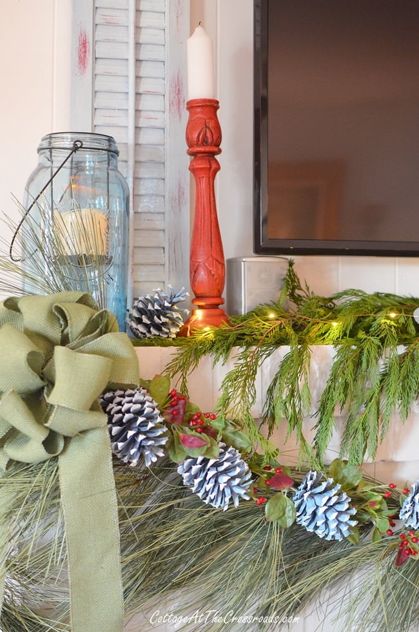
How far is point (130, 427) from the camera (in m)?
0.588
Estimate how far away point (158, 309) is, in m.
0.775
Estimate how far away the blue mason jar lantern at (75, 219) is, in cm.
79.3
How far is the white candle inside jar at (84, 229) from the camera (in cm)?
69.7
